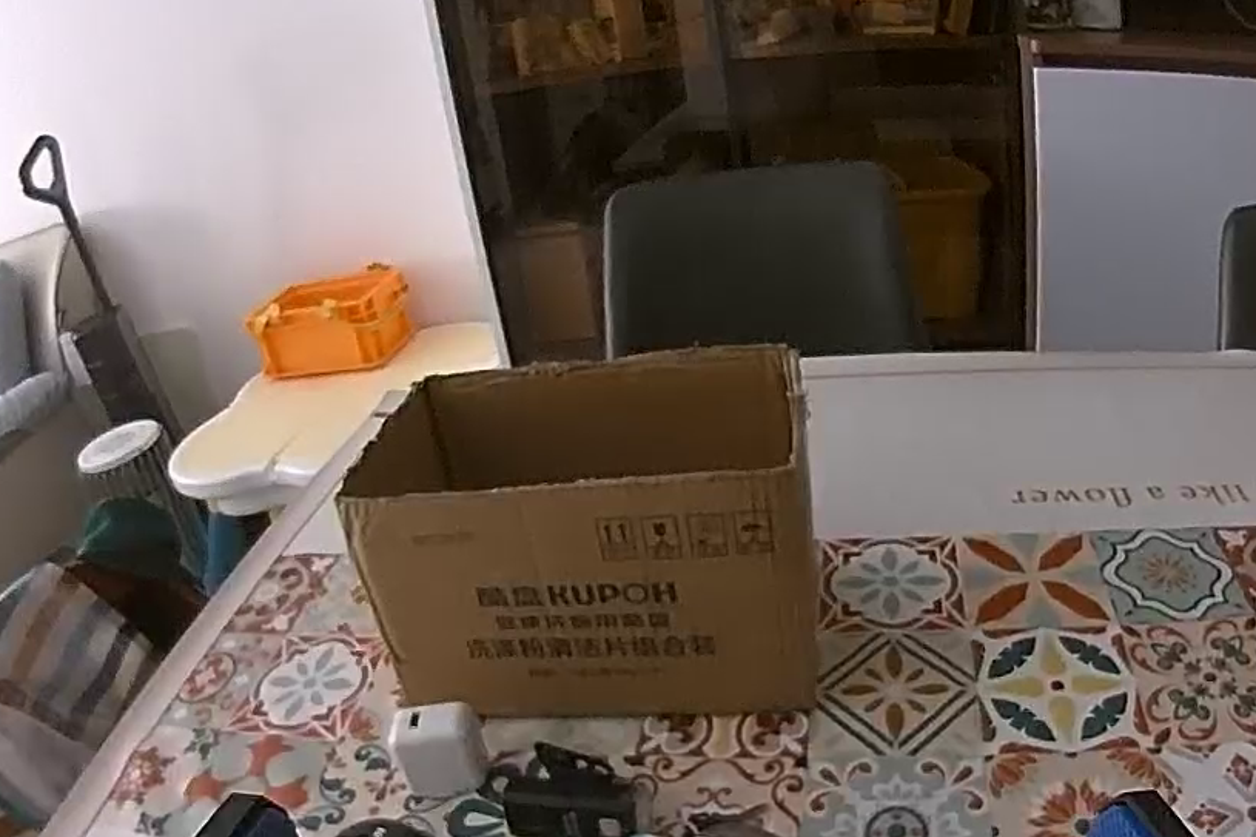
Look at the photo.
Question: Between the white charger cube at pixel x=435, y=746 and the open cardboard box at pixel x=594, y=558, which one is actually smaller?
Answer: white charger cube

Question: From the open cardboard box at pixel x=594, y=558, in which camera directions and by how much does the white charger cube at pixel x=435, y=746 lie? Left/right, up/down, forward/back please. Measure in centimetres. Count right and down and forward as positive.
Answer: -8.6, 9.8, 1.7

